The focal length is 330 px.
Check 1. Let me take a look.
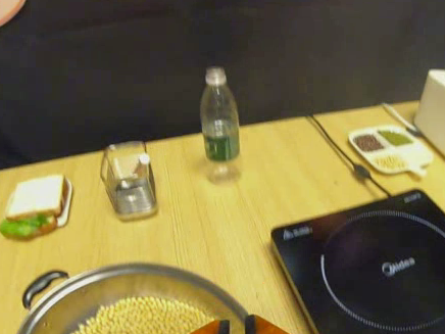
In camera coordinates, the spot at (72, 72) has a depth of 64.1 cm.
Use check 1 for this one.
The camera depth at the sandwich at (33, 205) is 46.0 cm.
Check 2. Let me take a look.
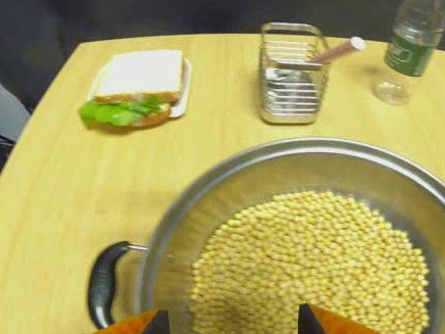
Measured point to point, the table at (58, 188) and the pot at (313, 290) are 30.0 cm apart.
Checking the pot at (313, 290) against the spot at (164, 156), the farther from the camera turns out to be the spot at (164, 156).
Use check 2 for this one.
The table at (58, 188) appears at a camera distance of 34.8 cm.
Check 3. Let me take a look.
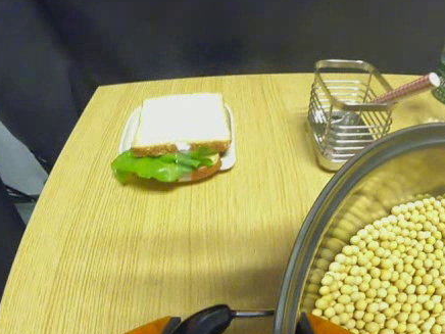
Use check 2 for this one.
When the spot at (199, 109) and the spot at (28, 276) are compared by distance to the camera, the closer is the spot at (28, 276).
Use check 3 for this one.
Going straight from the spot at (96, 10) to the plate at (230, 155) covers 42.3 cm.
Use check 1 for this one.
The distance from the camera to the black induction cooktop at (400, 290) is 28.1 cm.
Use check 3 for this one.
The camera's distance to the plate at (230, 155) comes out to 37.2 cm.
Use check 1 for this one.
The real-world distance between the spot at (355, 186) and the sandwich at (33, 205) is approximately 52.3 cm.
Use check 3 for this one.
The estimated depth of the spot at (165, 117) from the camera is 37.7 cm.
